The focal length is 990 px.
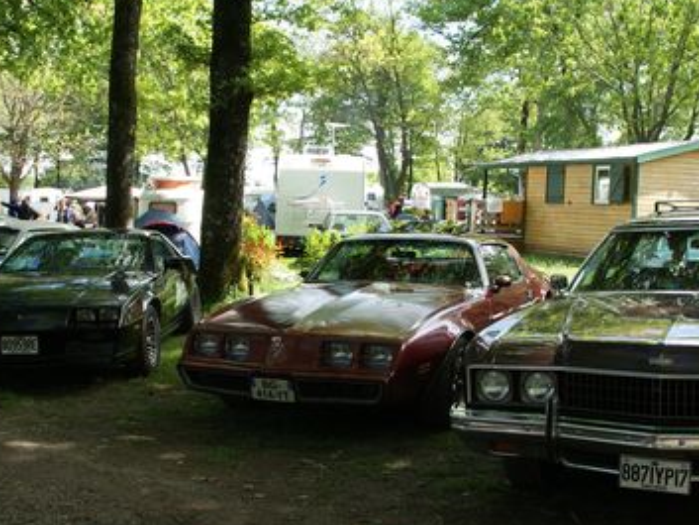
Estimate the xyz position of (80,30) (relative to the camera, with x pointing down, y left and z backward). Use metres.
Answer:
(-5.34, 6.21, -22.79)

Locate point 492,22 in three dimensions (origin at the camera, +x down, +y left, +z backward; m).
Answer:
(-9.31, -5.54, -38.99)

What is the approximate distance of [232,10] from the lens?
12.8 m

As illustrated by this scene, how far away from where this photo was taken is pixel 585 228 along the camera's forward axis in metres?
27.6

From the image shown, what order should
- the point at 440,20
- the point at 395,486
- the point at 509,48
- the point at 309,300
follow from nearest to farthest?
the point at 395,486 < the point at 309,300 < the point at 509,48 < the point at 440,20

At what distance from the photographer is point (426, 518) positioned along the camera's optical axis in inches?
201

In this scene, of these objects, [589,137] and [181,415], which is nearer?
[181,415]

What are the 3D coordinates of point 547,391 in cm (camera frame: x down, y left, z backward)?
(62, -96, -479)

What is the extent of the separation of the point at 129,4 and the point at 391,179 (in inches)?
1815

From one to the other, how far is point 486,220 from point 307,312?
24989mm

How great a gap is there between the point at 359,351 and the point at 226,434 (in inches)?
48.7

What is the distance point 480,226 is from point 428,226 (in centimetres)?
440

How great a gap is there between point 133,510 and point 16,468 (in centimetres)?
123

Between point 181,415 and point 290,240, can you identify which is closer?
point 181,415

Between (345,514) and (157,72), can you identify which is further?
(157,72)

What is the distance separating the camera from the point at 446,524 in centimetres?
501

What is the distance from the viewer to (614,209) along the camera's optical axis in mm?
26148

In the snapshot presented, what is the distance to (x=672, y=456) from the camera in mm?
4383

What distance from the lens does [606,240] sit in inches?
259

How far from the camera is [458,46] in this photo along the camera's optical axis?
44.1m

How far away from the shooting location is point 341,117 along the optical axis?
229ft

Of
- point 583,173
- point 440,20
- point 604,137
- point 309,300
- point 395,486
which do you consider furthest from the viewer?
point 604,137

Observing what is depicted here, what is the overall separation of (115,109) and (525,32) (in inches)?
847
